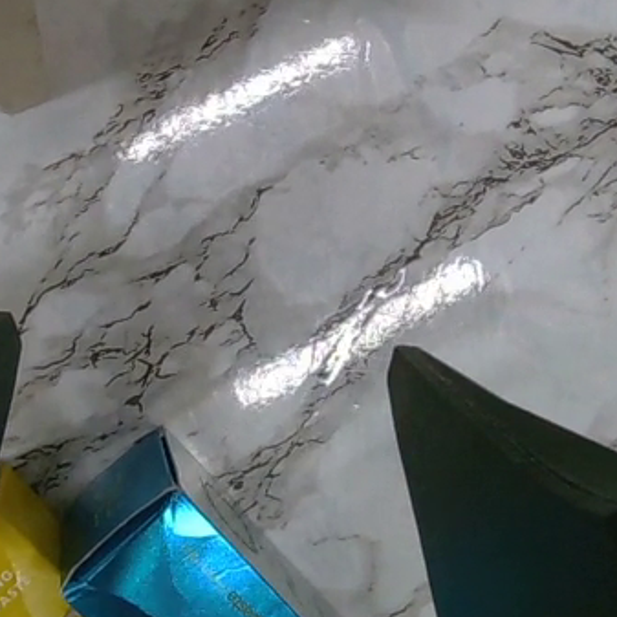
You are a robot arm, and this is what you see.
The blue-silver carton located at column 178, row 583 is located 67 mm from the end effector's fingertips.
